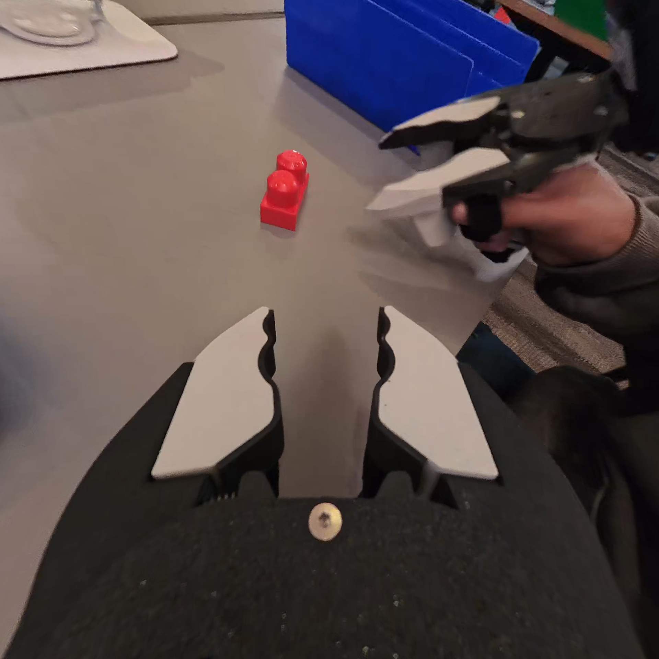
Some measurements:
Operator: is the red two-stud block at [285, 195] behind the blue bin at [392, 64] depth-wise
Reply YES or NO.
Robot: NO
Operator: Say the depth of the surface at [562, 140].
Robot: about 15.7 cm
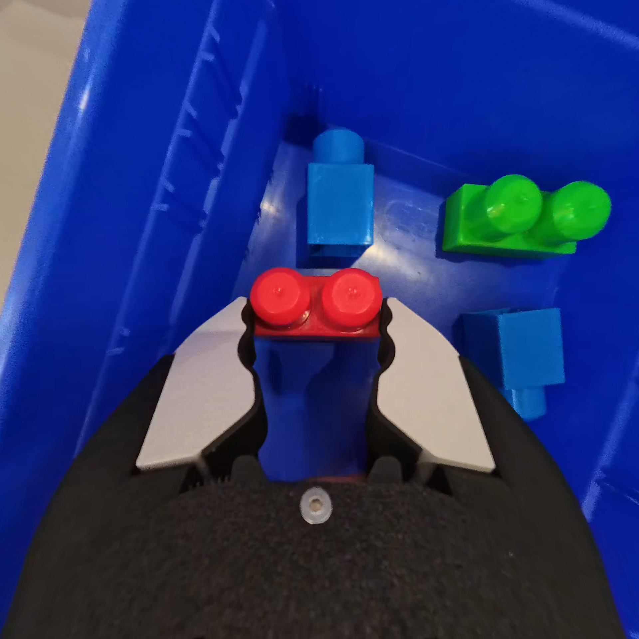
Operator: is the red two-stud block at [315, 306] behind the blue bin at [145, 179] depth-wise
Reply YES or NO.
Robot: YES
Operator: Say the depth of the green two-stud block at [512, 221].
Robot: about 12.3 cm
